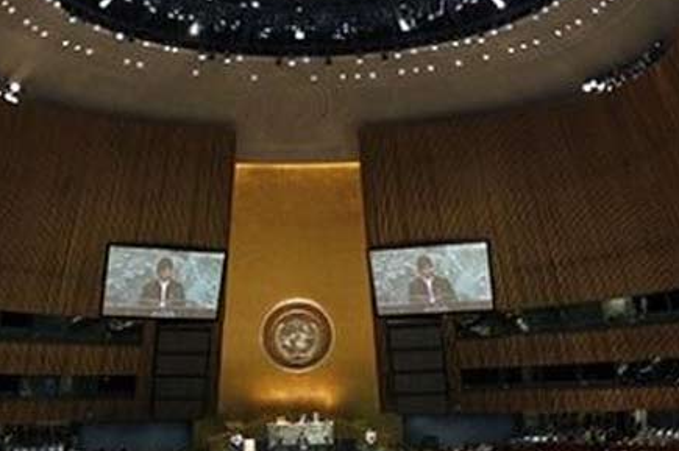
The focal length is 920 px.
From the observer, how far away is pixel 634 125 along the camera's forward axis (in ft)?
92.0

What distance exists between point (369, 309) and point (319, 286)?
2.35 m

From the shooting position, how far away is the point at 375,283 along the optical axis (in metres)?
32.9

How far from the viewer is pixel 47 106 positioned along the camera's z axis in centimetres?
2978

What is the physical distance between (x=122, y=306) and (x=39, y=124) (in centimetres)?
681

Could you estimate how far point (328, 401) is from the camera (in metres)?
38.7

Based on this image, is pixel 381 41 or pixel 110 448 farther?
pixel 110 448

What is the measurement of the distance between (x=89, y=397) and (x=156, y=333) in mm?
3280

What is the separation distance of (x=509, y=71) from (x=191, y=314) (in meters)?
13.7

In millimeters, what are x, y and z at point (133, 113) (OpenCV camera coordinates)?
(-7186, -3908, 32210)

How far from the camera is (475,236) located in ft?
107

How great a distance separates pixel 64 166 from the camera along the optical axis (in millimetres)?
30598

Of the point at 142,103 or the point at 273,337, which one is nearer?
the point at 142,103

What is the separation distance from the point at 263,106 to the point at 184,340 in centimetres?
905

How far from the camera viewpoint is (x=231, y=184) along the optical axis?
1321 inches

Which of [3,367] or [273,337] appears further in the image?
[273,337]

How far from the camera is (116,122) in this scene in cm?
3160

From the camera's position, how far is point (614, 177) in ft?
97.1

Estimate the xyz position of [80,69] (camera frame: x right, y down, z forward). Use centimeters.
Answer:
(-802, -482, 2862)

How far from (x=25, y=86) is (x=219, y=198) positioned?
7.79m

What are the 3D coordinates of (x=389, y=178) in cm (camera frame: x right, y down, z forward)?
(179, -168, 3340)
